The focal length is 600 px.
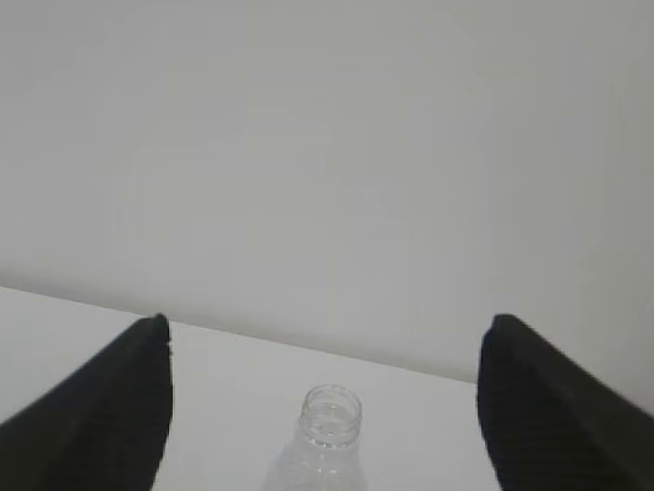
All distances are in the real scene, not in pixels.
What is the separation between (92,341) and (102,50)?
262 millimetres

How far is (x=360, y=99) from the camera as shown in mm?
481

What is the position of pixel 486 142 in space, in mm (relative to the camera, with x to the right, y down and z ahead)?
(130, -84, 485)

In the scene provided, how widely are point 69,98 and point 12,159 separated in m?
0.09

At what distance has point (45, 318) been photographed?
58.3 centimetres

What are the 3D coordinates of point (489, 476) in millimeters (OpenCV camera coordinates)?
(129, 184, 493)

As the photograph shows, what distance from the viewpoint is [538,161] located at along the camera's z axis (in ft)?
1.60

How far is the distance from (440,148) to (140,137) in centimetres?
26.1

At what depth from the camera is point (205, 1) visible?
45.8 cm

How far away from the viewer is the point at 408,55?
45.8cm

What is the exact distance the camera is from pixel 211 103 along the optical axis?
0.50m

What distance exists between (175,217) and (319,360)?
0.638 ft

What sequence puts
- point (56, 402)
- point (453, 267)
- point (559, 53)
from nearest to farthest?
point (56, 402) < point (559, 53) < point (453, 267)

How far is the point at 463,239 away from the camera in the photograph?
21.08 inches

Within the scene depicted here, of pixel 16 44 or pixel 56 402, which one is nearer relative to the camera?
pixel 56 402

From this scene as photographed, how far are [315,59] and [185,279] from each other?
26.0cm

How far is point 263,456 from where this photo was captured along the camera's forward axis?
0.48m

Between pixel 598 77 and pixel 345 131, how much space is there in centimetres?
19.7

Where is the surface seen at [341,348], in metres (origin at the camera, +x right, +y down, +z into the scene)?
(0.014, 0.103, 0.613)

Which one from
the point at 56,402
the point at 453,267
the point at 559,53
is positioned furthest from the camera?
the point at 453,267

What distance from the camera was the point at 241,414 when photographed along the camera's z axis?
51.2 centimetres

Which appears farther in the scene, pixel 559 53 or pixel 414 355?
pixel 414 355
